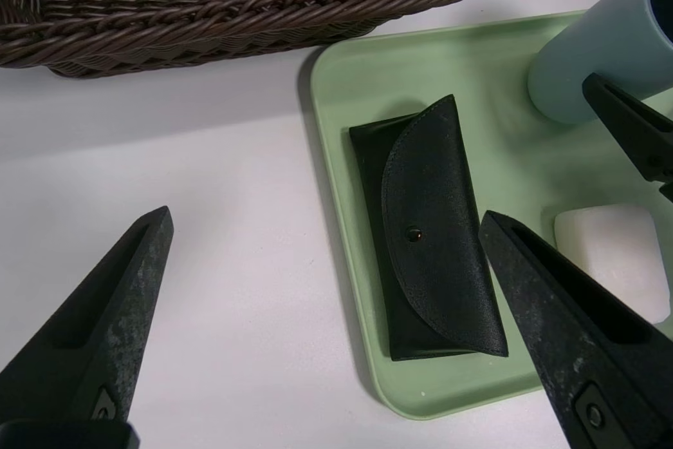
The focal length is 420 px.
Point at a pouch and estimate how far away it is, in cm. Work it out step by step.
Position in the image: (435, 239)
Opposite edges: (399, 117), (449, 354)
Apparent size = √((449 - 399)² + (354 - 117)²) = 242 px
Physical size ≈ 16.0 cm
Depth = focal length · physical size / apparent size = 420 · 16.0 / 242 = 27.8 cm
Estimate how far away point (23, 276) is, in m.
0.266
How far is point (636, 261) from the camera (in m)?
0.284
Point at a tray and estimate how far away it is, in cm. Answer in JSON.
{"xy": [460, 386], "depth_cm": 28.7}
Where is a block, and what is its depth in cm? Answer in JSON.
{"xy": [615, 257], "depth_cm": 28.2}
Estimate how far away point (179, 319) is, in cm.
27.4
